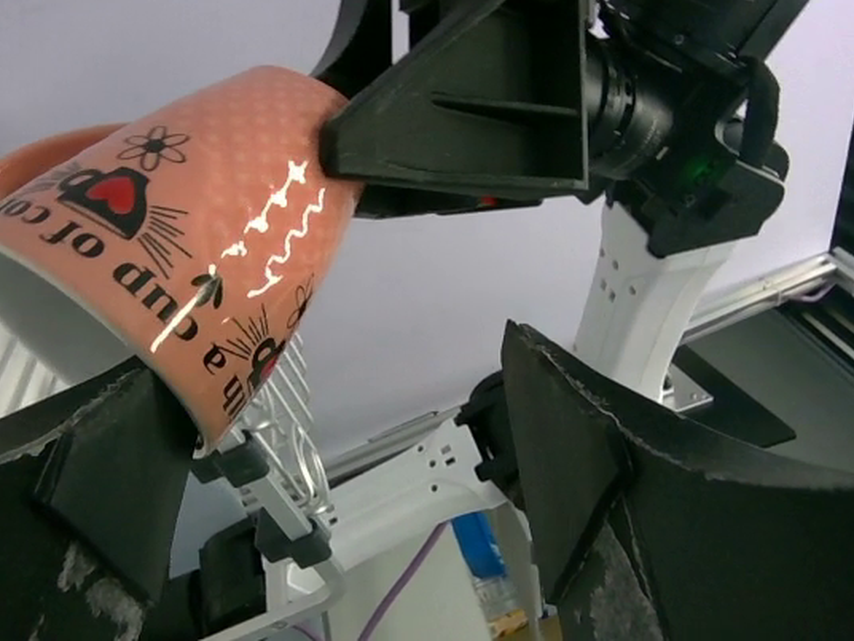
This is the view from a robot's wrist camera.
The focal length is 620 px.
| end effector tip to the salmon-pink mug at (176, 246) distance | 2.1 in. |
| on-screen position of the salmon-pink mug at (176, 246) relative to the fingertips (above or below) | Above. |
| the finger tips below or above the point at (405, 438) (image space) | Above. |
